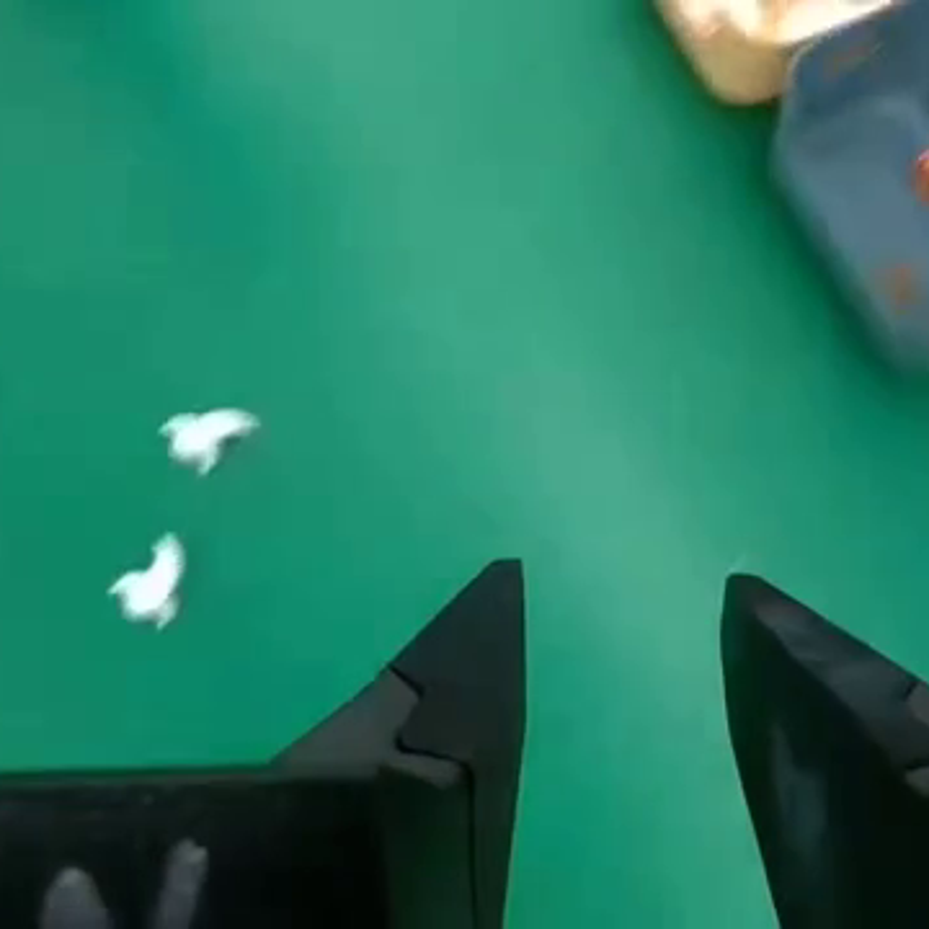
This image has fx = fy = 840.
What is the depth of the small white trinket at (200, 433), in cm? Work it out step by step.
True size ≈ 3.2 cm
Edges: (173, 458), (229, 408)
Size in the image = √((229 − 173)² + (458 − 408)²) = 75 px
Depth = focal length × true size / size in the image = 840 × 3.2 / 75 = 35.8 cm
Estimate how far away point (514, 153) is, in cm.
40.4
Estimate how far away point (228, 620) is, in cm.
35.2
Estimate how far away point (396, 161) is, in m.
0.402
